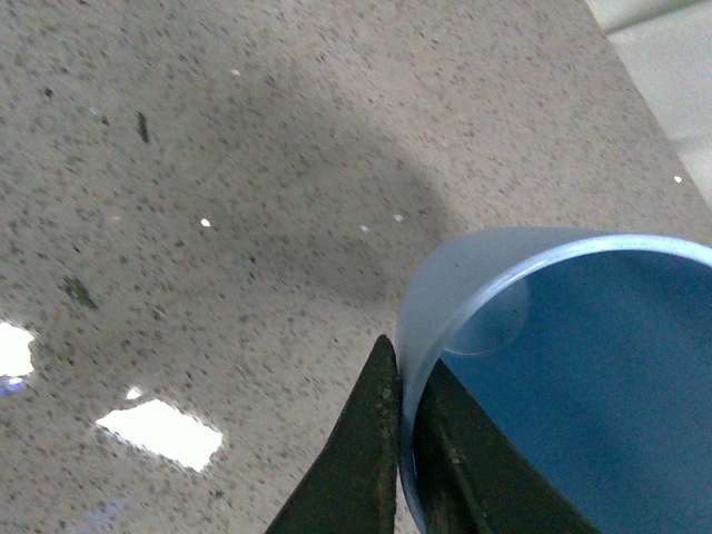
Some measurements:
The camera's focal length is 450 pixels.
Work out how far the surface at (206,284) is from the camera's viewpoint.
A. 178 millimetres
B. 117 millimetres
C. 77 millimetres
A.
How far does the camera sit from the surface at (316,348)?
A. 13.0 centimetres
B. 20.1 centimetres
B.
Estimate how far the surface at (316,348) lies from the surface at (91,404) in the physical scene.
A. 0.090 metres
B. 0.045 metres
A.
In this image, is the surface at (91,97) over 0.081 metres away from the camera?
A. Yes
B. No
A.
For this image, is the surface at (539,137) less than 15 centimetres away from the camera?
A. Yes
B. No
B.
